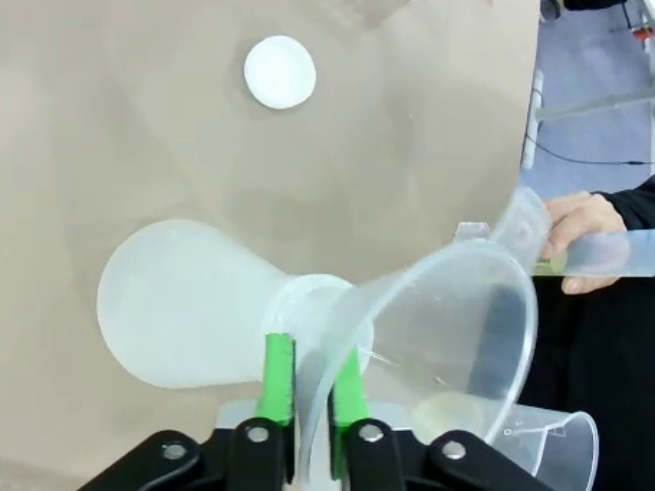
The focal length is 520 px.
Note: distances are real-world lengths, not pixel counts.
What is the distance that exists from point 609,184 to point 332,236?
253.3 cm

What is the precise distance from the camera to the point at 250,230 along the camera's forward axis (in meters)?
0.35

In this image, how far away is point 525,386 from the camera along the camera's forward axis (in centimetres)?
53.5

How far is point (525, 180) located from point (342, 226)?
1.75m

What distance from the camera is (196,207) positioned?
33.2cm

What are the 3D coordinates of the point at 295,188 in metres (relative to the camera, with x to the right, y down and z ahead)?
(-0.023, -0.041, 0.376)

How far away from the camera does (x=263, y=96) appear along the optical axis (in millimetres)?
358

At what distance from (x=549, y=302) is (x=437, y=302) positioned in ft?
1.39

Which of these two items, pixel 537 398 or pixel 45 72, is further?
pixel 537 398

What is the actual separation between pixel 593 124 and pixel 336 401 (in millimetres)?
2710

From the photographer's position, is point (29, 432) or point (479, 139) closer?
point (29, 432)

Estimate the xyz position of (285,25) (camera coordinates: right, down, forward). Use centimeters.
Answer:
(-3.1, -16.9, 37.4)

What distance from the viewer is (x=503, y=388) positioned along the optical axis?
169mm

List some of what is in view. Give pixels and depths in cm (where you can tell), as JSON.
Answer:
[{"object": "clear beaker", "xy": [547, 442]}, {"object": "funnel", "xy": [447, 328], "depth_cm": 17.9}, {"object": "flask", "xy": [188, 306]}]

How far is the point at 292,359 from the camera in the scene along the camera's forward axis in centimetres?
13.5

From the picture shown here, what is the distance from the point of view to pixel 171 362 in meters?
0.30

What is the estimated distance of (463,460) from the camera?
9.4 cm

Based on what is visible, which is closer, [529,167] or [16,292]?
[16,292]
